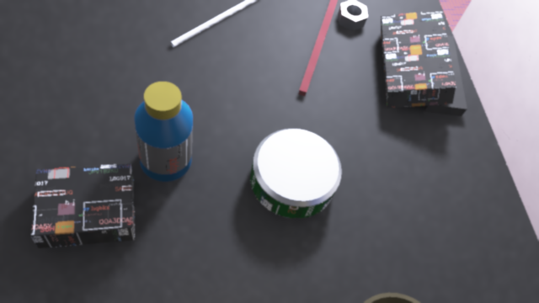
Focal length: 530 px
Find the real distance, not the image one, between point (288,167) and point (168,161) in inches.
4 inches

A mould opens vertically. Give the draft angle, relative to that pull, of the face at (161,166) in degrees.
0°

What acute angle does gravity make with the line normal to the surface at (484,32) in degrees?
90°

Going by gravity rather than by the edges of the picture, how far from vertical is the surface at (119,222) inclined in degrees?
90°

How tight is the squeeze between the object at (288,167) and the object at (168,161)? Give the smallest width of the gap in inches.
2 inches

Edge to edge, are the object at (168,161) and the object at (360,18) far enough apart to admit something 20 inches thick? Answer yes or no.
no

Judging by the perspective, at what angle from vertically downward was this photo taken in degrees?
33°

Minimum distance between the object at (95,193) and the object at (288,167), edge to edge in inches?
4 inches

